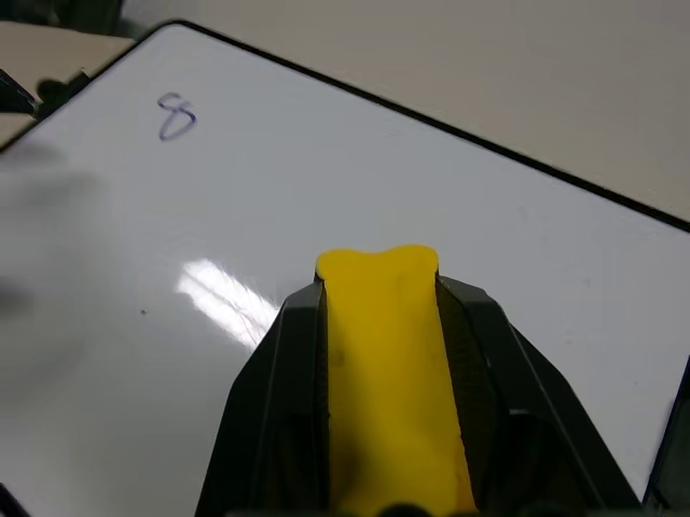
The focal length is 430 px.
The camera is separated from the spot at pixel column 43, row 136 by 8 inches.
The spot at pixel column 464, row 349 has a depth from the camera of 3 inches.
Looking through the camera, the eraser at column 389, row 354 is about 4 inches away.
